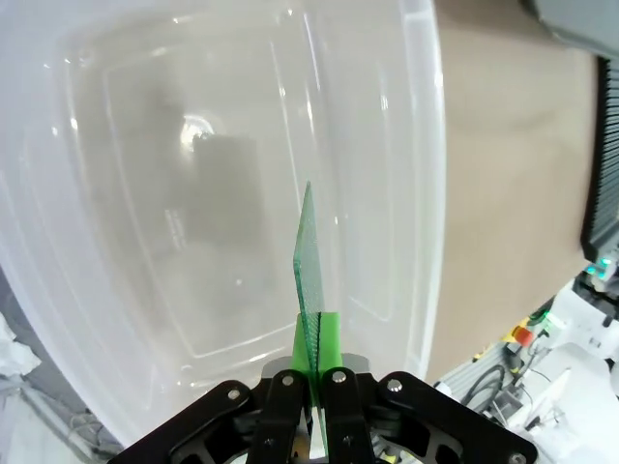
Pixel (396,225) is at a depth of 22.2cm.
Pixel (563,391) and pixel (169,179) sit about 160.6cm from each other.
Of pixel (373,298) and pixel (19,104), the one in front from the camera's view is pixel (19,104).
